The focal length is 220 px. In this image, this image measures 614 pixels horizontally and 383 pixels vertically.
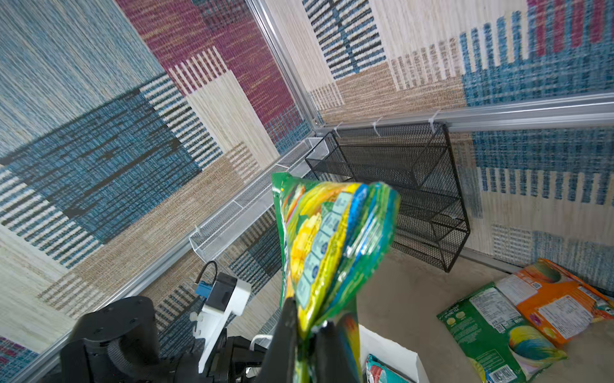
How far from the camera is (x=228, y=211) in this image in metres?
0.587

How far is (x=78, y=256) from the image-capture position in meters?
0.456

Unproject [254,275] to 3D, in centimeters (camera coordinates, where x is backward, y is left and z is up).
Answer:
(-69.4, 16.0, -26.0)

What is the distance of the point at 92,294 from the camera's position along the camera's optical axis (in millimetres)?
479

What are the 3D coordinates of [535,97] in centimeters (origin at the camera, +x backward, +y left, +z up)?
(-32.2, -34.6, 12.8)

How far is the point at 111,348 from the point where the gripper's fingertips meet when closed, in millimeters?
222

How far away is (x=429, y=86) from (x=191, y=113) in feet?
1.757

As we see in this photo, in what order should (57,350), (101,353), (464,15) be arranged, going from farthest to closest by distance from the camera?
(57,350) > (464,15) > (101,353)

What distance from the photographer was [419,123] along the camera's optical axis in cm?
42.5

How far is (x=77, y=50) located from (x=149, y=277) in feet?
1.527

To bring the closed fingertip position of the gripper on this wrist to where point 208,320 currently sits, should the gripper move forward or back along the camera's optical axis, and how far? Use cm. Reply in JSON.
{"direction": "forward", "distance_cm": 16.2}

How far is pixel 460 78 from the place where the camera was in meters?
0.368

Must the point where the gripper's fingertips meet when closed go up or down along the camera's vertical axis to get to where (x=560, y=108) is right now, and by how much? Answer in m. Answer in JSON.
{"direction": "up", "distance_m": 0.147}

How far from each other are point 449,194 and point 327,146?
338mm

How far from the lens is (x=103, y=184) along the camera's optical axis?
46.3cm

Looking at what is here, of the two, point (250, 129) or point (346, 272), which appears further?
point (250, 129)

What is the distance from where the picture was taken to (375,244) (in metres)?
0.079

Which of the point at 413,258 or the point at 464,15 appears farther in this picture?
the point at 413,258

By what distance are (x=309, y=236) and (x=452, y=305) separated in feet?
1.849

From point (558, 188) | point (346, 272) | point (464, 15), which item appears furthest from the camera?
point (558, 188)

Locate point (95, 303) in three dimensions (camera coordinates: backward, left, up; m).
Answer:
(-0.484, 0.468, -0.241)

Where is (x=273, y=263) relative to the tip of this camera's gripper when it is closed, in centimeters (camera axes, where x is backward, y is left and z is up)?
(-63.6, 10.0, -18.4)

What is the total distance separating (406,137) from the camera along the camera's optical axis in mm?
476

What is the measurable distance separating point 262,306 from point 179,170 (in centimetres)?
48.7

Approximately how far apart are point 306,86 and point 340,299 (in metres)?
0.668

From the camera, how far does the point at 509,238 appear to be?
49.6 centimetres

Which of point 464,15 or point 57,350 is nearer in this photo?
point 464,15
